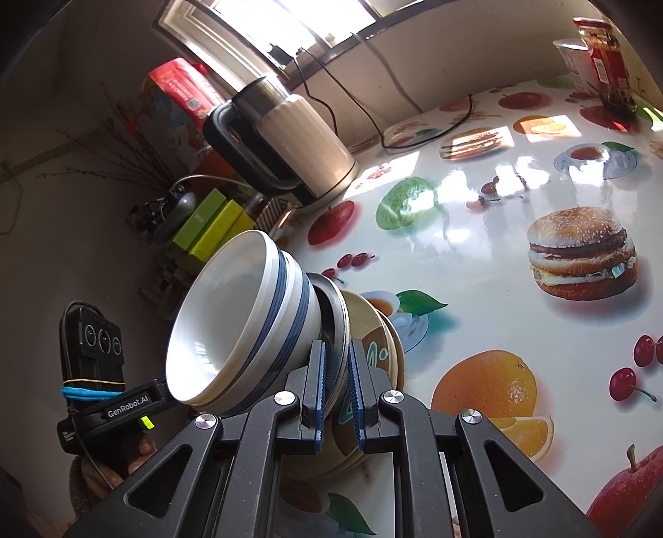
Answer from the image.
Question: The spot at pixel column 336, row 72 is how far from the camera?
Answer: about 43.0 cm

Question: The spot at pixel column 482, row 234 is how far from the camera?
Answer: about 17.9 cm

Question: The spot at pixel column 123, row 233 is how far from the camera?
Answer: about 78.2 cm

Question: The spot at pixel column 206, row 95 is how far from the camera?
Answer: about 46.9 cm

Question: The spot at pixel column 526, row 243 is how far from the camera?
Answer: about 14.6 cm

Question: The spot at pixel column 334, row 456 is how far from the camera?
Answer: about 11.9 cm

